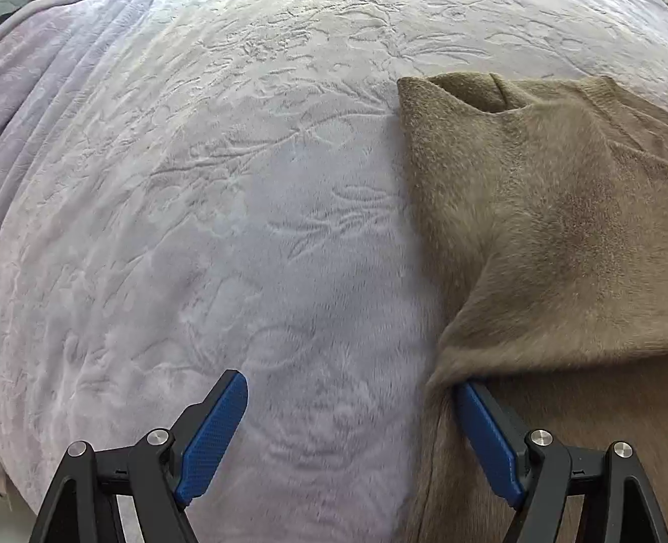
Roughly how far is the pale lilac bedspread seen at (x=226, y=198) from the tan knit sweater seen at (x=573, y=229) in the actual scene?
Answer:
Approximately 0.180 m.
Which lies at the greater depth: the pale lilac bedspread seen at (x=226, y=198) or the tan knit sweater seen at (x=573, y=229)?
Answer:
The pale lilac bedspread.
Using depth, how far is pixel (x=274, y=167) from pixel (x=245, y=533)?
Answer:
Approximately 0.202 m.
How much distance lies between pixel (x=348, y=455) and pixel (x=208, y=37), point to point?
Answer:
Approximately 0.419 m.
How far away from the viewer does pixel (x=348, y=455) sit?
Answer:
Approximately 0.118 m.
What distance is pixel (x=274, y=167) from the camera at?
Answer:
Approximately 0.172 m.
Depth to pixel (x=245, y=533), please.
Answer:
Approximately 0.111 m.
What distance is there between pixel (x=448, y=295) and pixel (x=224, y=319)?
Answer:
Approximately 0.108 m.
